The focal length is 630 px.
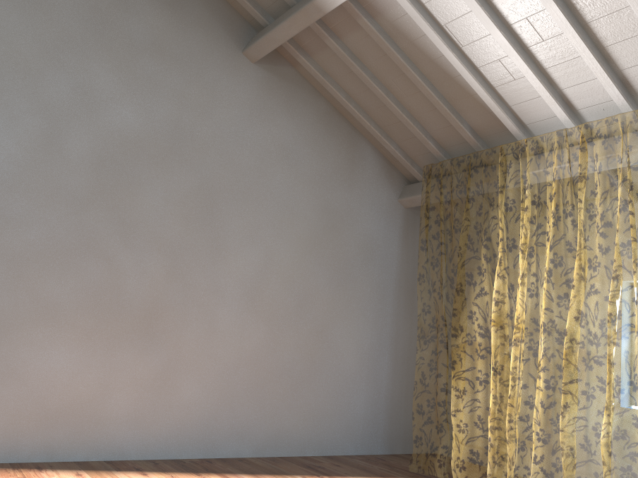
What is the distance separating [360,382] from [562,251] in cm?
914

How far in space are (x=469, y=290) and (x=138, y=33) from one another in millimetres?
11758

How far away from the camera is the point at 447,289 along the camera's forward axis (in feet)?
47.4

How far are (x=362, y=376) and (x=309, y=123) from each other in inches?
90.8

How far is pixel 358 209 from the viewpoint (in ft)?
18.9

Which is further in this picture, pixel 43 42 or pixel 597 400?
pixel 597 400

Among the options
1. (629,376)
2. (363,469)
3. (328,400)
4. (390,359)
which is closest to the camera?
(363,469)

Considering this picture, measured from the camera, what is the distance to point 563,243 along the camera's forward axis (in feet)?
43.7

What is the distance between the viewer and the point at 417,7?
4.21 metres

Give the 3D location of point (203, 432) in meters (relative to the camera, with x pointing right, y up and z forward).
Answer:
(-0.87, -1.46, 4.75)

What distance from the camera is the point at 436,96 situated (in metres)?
4.83

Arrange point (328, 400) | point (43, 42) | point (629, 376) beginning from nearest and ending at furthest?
point (43, 42), point (328, 400), point (629, 376)

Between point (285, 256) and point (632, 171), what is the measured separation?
944cm

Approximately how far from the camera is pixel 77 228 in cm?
438

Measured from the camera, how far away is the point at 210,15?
5.09 metres

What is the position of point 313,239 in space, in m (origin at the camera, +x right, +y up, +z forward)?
(-0.05, 0.00, 5.45)

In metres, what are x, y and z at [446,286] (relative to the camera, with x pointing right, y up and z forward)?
(2.91, -1.09, 14.21)

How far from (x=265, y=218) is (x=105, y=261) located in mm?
1340

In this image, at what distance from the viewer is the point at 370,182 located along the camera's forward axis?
5.86 metres

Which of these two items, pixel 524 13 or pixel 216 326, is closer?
pixel 524 13

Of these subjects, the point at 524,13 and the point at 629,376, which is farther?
the point at 629,376

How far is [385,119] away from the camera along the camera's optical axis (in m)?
5.49

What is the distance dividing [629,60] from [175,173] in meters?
3.22
